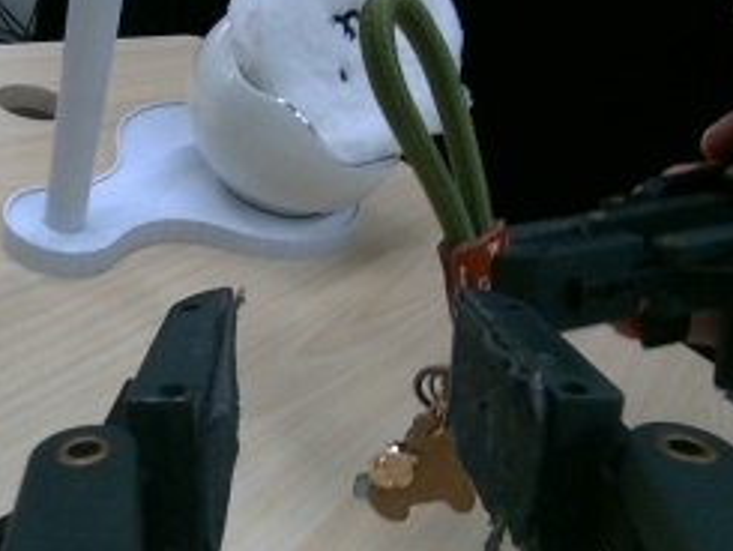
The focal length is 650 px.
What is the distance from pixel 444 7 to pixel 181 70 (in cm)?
25.9

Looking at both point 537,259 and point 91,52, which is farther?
point 91,52

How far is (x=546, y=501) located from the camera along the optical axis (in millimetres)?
77

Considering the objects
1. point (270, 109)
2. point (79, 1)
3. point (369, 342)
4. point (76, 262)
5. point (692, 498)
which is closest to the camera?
point (692, 498)

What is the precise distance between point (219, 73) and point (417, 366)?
0.189 m

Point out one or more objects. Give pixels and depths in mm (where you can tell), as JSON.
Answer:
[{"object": "brass charm", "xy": [411, 474]}, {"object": "white fluffy ball", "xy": [321, 37], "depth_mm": 356}, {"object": "upright post", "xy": [88, 70], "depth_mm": 263}]

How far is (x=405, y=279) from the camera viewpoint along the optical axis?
1.384ft

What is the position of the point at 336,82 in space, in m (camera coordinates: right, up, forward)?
(-0.018, 0.108, 0.366)

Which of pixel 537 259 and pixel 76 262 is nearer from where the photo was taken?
pixel 537 259

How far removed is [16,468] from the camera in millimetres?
218

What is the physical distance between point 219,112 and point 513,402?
298mm

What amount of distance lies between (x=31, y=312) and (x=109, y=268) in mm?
50

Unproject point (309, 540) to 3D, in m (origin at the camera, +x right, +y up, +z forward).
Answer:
(-0.022, -0.102, 0.247)

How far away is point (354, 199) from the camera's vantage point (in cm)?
39.0

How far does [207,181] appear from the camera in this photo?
394 millimetres

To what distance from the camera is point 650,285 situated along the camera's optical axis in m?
0.181

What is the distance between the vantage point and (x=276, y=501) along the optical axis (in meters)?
0.254

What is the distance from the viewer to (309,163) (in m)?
0.347
